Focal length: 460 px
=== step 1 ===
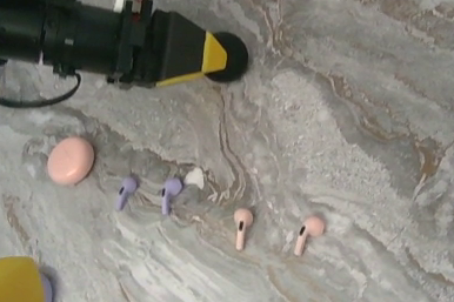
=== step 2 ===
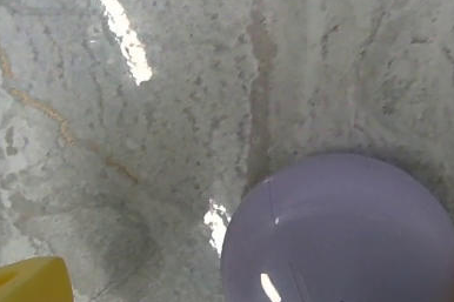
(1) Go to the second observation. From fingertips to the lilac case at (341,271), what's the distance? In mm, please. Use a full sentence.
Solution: Distance from the claw tips to the lilac case at (341,271) is estimated at 16 mm.
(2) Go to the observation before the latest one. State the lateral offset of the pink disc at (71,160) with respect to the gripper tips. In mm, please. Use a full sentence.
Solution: The lateral move that lines the hand up with the pink disc at (71,160) is 187 mm to the left.
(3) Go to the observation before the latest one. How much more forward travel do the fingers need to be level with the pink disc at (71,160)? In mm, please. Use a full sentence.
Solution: The gripper's remaining advance to be level with the pink disc at (71,160) is 313 mm.
